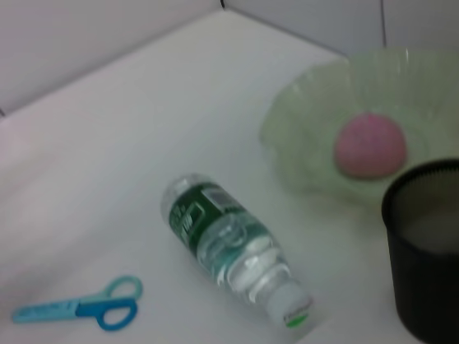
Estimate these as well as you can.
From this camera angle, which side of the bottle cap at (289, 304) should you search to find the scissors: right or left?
left

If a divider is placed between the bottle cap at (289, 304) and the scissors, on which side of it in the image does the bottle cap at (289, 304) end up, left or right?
right

